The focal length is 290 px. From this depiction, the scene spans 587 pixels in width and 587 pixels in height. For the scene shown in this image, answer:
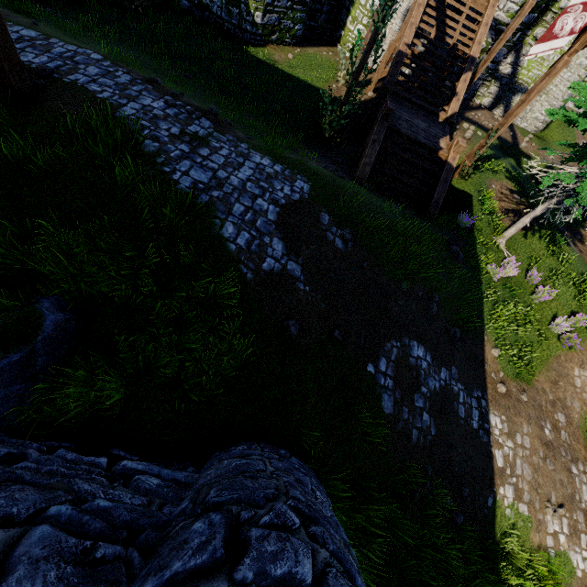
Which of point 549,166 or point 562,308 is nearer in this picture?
point 562,308

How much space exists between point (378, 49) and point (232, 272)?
33.1ft

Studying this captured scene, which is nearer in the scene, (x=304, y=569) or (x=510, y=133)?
(x=304, y=569)

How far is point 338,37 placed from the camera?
18.5 metres

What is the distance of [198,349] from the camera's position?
15.5ft

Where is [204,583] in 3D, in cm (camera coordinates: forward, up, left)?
(155, -153, 47)

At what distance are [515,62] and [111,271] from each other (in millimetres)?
26062

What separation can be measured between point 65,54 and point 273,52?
12.3 metres

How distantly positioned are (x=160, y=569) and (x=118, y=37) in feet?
57.4

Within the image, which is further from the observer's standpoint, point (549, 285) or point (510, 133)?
point (510, 133)

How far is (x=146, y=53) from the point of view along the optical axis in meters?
12.2

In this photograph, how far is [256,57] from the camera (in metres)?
15.1

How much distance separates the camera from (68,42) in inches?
295

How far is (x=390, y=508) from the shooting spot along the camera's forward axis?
562 cm

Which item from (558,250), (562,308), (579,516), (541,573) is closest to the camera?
(541,573)

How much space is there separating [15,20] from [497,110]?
25.8 metres

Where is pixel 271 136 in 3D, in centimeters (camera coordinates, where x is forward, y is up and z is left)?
(1055, 565, 81)

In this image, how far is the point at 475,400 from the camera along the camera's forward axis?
340 inches

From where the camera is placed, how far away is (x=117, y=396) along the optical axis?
12.8 feet

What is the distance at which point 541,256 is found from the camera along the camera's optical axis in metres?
13.2

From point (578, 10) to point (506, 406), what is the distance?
11.5 meters

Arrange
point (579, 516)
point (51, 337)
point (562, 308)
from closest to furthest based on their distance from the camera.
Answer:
point (51, 337) → point (579, 516) → point (562, 308)

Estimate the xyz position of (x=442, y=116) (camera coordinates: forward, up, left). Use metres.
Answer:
(12.55, 7.59, -6.37)
